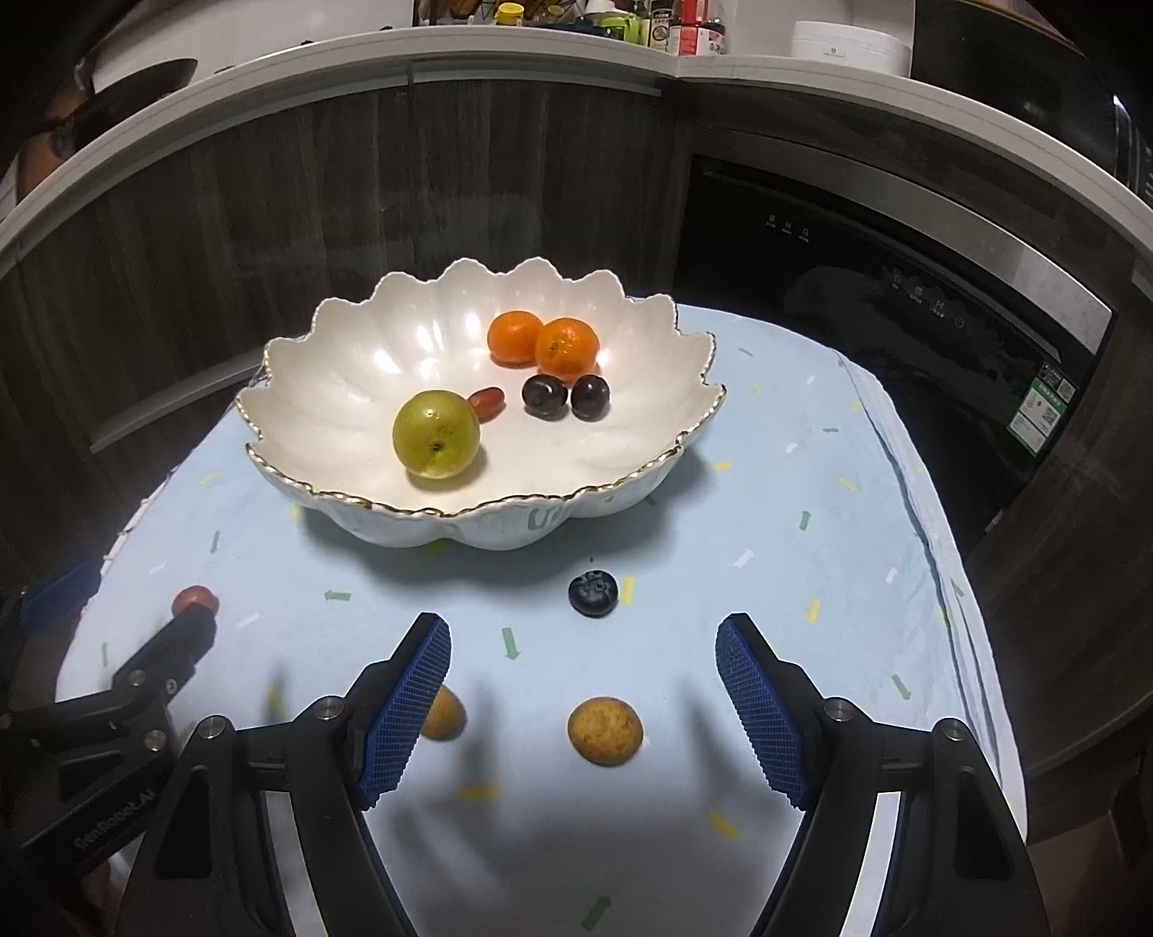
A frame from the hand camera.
Input: If you faced the camera, which of your ears, right or left, would be farther from the white scalloped bowl seen at (346, 360)?
Output: Left
Input: If the blueberry were used as a stand-in for the size of the green plum, would that overestimate or underestimate the size of the green plum?
Output: Underestimate
Input: Someone mistakenly called the smaller of these two the bigger one. Which did they call bigger, the green plum or the blueberry?
Output: The blueberry
